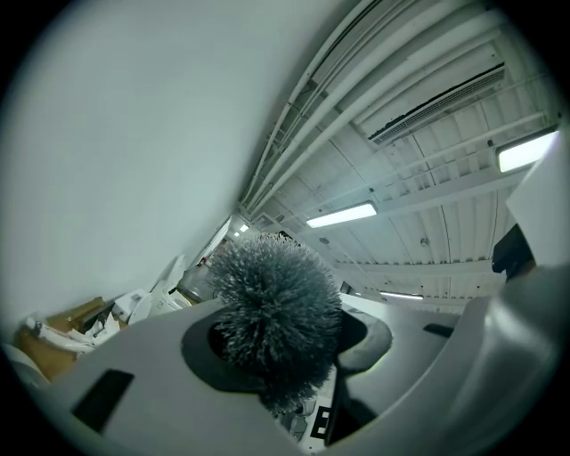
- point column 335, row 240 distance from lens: 9.5 feet.
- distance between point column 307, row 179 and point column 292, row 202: 2.4 feet.
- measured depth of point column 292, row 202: 8.4 feet.
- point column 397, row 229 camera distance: 5.4 feet.
